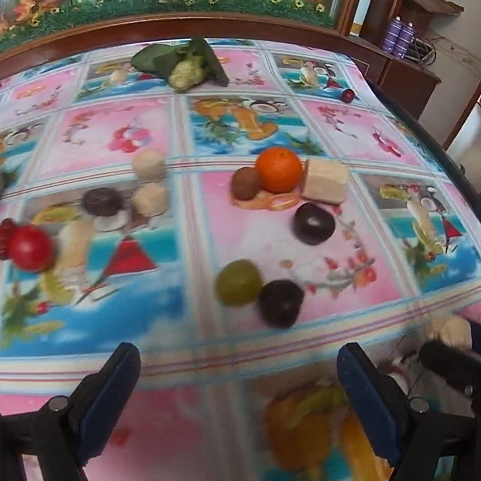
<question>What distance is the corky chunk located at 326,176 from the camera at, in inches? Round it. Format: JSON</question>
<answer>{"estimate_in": 7}</answer>
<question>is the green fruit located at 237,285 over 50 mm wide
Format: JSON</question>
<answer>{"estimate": false}</answer>
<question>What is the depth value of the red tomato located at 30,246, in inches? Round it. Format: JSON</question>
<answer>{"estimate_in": 5}</answer>
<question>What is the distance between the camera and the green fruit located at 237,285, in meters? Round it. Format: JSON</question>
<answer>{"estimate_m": 0.14}</answer>
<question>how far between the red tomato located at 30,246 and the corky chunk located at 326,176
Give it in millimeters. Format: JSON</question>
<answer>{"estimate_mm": 198}</answer>
